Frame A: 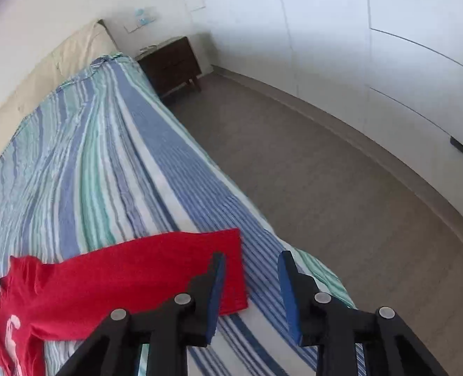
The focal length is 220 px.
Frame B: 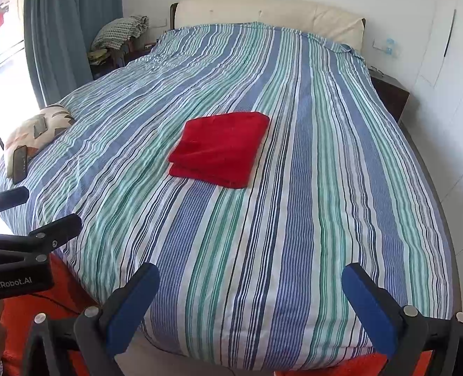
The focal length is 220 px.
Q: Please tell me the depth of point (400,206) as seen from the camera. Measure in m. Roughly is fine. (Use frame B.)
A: 0.39
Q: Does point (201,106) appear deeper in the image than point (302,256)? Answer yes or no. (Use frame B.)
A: Yes.
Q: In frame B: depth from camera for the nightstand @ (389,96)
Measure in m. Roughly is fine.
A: 1.27
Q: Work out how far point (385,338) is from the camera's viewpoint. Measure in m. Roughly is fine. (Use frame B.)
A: 0.06
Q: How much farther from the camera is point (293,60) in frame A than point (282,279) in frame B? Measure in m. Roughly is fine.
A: 0.51
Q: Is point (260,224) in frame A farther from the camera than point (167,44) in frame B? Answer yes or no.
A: No.
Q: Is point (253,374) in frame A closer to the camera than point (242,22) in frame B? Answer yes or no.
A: Yes.
